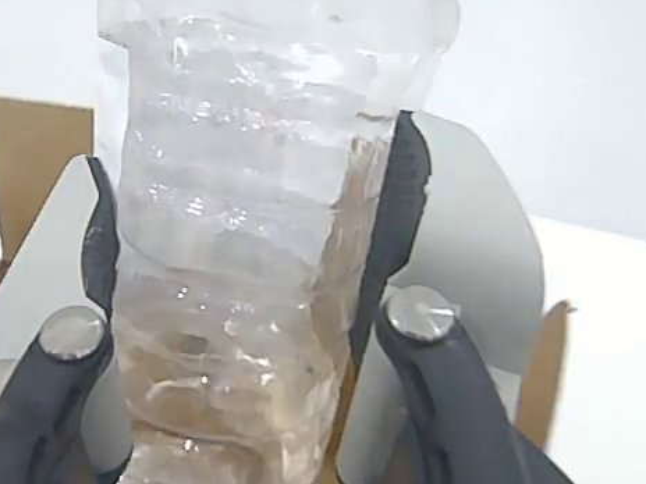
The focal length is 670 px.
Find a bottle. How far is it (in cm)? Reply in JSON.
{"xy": [273, 6], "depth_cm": 9.6}
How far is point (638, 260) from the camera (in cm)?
53.3
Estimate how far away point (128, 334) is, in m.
0.110
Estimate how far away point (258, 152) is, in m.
0.099
